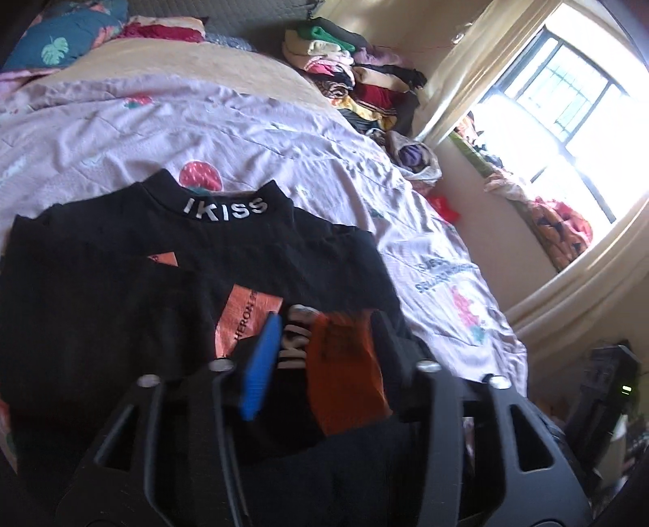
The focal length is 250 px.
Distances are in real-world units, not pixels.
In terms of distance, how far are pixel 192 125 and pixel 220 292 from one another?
1.012 ft

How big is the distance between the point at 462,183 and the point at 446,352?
160.6 cm

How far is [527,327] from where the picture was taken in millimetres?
1060

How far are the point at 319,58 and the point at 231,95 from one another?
1098 millimetres

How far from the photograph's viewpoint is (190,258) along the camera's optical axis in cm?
18.1

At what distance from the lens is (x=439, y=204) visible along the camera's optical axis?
1560mm

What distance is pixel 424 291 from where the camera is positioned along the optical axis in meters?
0.345

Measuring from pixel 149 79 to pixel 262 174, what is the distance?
1.031 ft

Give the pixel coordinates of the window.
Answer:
[568,93]

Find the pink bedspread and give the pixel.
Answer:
[243, 122]

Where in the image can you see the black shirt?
(122,292)

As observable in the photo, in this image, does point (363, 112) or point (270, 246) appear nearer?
point (270, 246)

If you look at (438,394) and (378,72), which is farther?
(378,72)

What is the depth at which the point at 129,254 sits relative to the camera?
150mm

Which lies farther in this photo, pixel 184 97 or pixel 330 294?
pixel 184 97

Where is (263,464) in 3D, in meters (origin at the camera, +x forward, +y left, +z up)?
(0.117, 0.039, -0.133)

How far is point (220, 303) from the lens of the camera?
165 mm

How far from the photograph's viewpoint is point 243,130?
0.383 metres

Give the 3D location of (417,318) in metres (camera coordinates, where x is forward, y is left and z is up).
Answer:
(0.293, -0.117, -0.076)

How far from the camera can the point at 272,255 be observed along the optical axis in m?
0.231
